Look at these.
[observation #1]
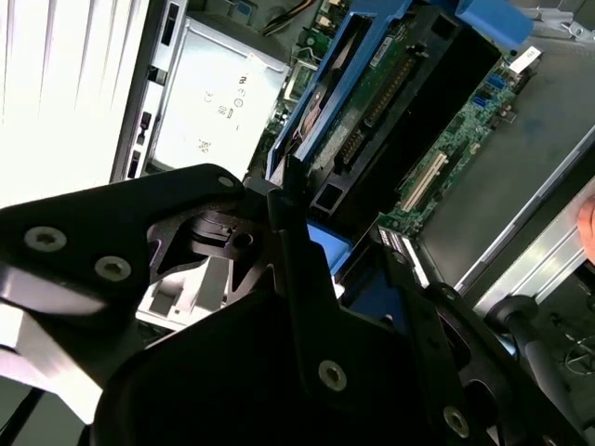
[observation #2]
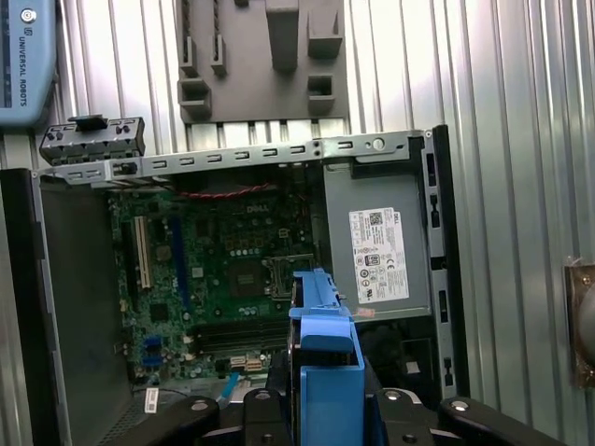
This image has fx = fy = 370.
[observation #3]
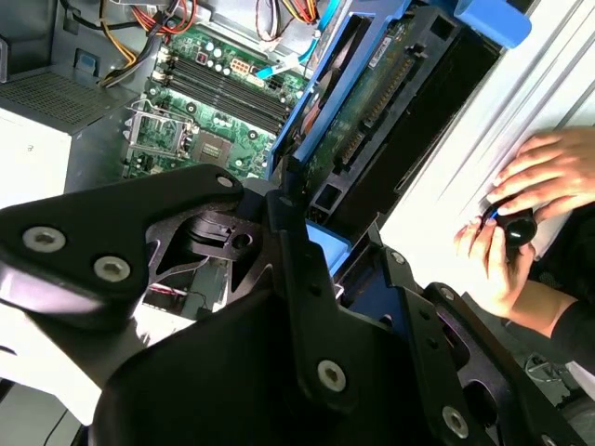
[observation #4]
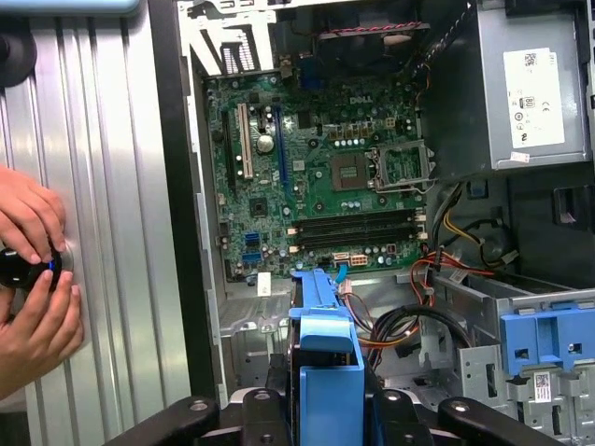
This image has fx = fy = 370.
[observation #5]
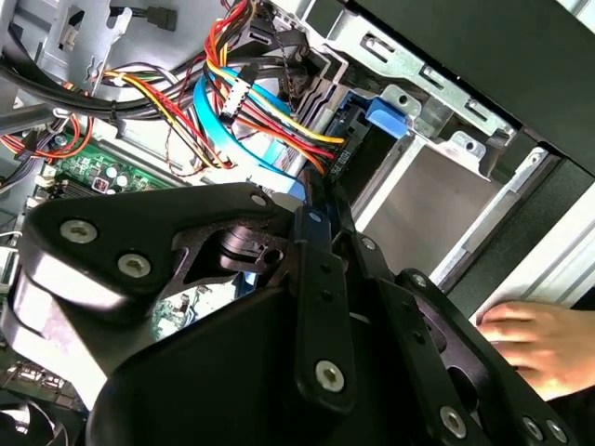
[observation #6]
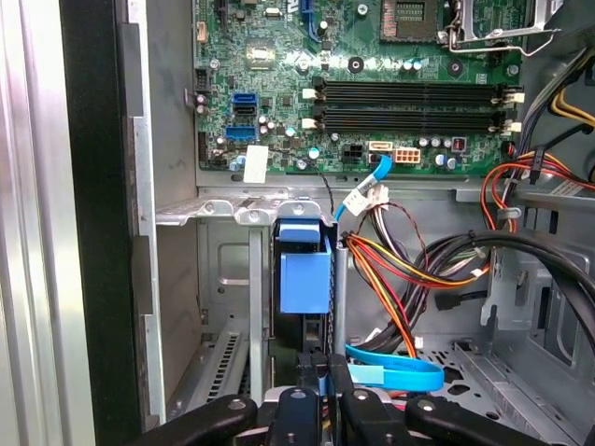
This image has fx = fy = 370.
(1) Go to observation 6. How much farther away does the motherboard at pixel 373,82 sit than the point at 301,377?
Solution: That's about 13.7 centimetres.
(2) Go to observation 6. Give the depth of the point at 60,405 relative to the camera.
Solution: I'd say 33.5 centimetres.
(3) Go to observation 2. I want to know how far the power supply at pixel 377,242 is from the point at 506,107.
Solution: Around 30.3 centimetres, point to point.
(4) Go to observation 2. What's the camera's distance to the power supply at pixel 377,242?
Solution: It's roughly 30.9 centimetres from the lens.
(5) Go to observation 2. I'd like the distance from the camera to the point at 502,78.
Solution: Estimated at 46.8 centimetres.
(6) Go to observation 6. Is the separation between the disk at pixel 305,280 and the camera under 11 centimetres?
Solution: no
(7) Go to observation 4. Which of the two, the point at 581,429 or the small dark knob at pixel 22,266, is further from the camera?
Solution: The small dark knob at pixel 22,266 is deeper.
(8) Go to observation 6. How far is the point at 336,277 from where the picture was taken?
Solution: 16.7 centimetres from the camera.
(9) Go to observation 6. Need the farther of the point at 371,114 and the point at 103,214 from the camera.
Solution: It's the point at 371,114.
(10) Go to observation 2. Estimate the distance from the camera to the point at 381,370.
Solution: That's 44.7 centimetres.
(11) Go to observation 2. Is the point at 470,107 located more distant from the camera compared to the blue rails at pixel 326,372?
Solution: yes
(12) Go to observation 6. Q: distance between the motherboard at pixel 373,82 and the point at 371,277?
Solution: Around 14.4 centimetres, point to point.
